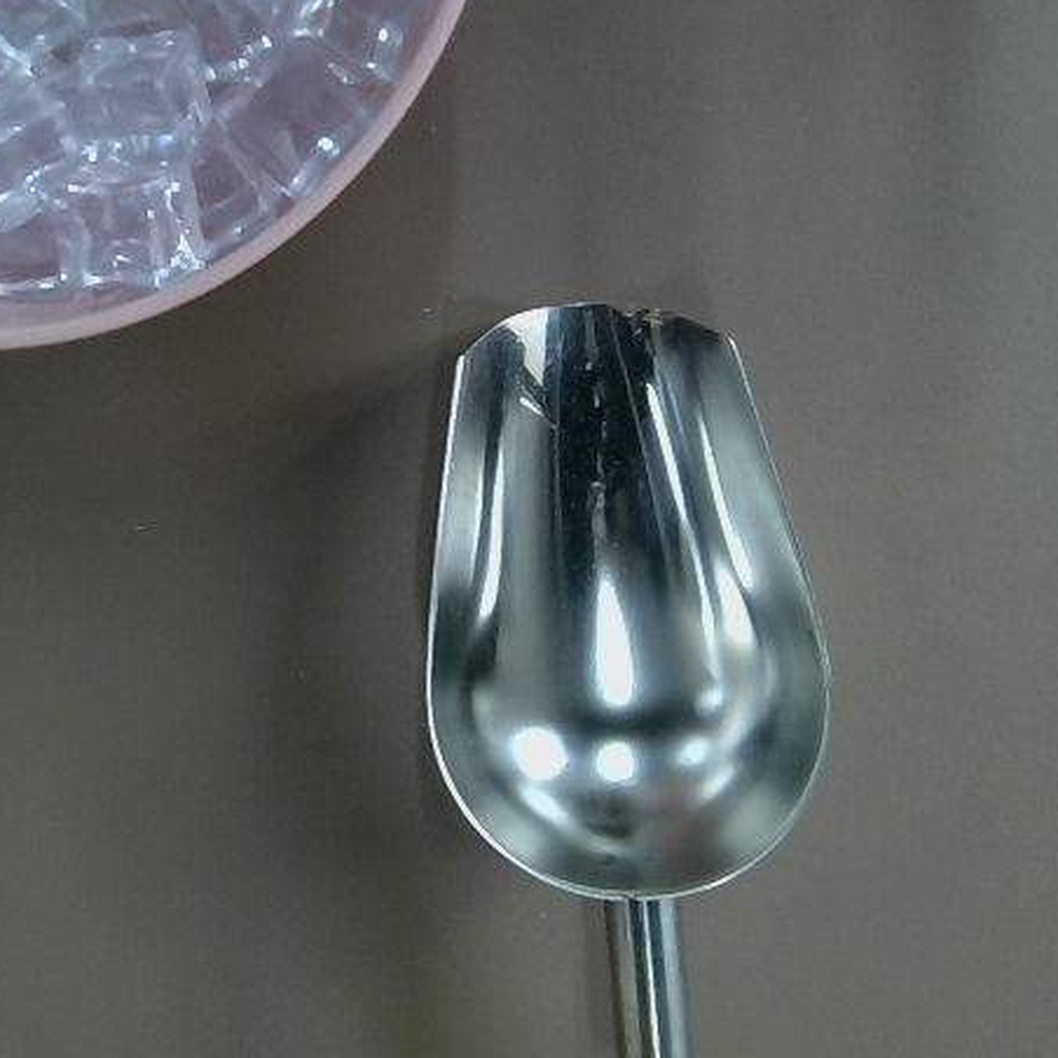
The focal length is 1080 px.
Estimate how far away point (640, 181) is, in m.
0.29
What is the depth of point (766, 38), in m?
0.28
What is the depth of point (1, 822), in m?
0.32
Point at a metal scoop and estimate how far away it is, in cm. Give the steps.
Pixel: (628, 637)
Edges: (424, 681), (829, 681)
Size in the image = 829 - 424 = 405 px
Physical size: about 9.9 cm
Distance = focal length * physical size / size in the image = 1080 * 9.9 / 405 = 26.4 cm
